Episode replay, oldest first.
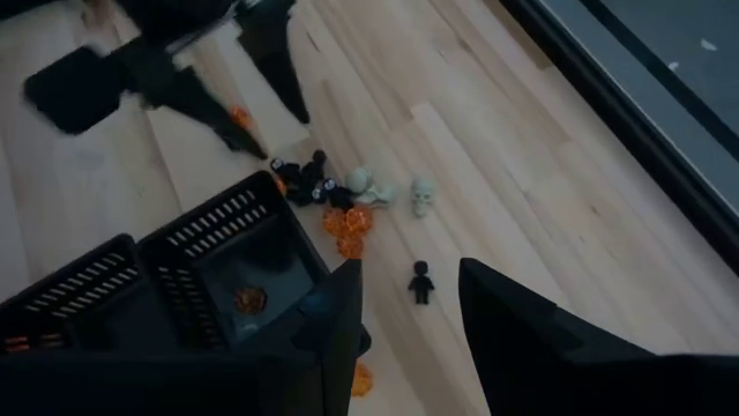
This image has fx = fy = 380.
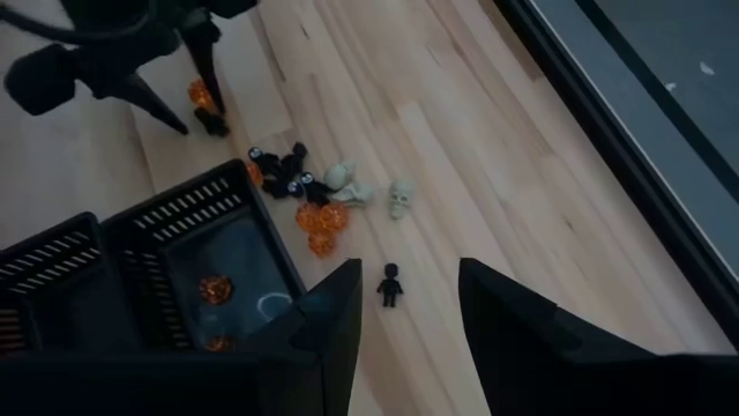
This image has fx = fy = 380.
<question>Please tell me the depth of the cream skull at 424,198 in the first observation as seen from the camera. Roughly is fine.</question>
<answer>323 mm</answer>
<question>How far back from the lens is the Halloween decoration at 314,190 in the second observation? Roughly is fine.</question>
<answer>325 mm</answer>
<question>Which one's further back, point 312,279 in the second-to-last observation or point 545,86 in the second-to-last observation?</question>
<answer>Point 545,86 in the second-to-last observation</answer>
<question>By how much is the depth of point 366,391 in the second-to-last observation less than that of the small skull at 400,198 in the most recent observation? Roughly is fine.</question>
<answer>42 mm</answer>
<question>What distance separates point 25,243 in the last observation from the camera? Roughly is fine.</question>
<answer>259 mm</answer>
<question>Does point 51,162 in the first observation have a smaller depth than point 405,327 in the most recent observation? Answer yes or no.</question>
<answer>No</answer>
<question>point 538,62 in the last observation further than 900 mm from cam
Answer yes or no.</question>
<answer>No</answer>
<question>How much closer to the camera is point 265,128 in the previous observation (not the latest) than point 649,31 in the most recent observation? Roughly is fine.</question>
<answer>1196 mm</answer>
